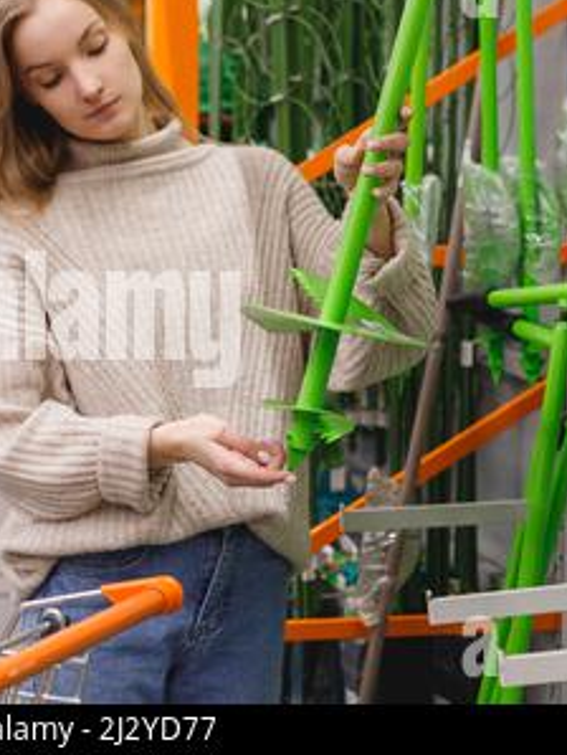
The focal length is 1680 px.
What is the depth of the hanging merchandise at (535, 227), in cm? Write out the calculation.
Edge pixels: (515, 156), (540, 284)
Physical size ≈ 16.2 cm
Size in the image = √((540 − 515)² + (284 − 156)²) = 130 px
Depth = focal length × physical size ÷ size in the image = 1680 × 16.2 ÷ 130 = 209.4 cm
